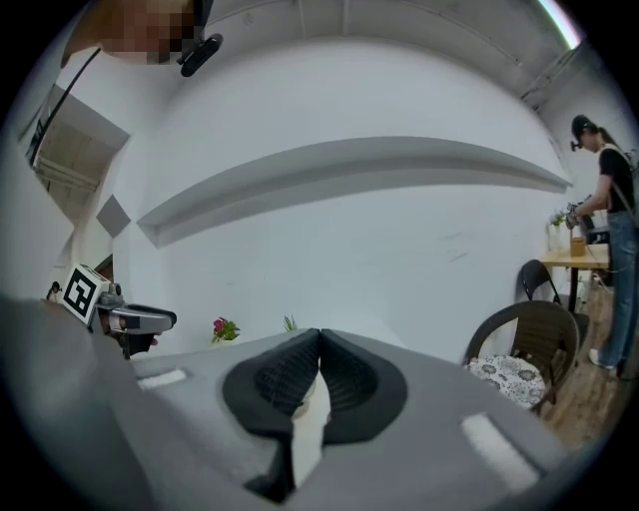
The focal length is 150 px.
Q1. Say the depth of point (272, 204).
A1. 644 mm

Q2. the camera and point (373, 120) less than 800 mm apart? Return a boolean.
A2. true

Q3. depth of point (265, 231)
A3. 638 mm

